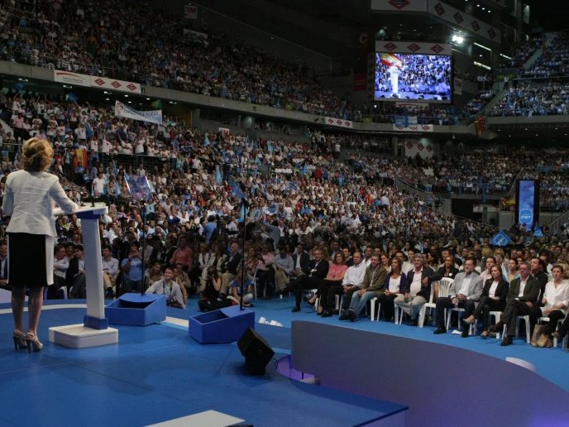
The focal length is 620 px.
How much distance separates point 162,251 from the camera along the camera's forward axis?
1333cm

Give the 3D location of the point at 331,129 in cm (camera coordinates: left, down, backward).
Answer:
(-275, -494, -3635)

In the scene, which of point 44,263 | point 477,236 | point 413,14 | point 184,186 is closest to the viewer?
point 44,263

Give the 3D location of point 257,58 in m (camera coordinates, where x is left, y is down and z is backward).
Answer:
(1.47, -8.46, -33.68)

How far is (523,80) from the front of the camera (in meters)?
37.2

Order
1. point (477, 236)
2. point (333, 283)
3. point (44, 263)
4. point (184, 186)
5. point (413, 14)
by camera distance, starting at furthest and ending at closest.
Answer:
point (413, 14)
point (477, 236)
point (184, 186)
point (333, 283)
point (44, 263)

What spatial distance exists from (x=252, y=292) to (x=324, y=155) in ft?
67.2

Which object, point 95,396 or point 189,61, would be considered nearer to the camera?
point 95,396

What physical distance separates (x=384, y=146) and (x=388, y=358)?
114 feet

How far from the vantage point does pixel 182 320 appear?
6.62 m

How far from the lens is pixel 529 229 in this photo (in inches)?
888

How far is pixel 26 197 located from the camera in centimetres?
455

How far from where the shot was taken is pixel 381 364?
167 inches

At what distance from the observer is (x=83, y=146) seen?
18.0m

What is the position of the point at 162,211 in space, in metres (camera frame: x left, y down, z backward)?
(3.23, -0.05, -16.36)

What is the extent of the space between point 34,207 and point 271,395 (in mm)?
2216

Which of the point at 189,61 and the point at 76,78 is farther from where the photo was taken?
the point at 189,61

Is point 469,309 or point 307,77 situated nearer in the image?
point 469,309

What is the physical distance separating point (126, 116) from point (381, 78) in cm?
2112

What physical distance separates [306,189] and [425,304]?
46.7 ft

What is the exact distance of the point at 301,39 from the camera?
38660 millimetres

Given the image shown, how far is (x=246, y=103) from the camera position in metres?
29.3

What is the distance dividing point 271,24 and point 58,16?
52.4 ft
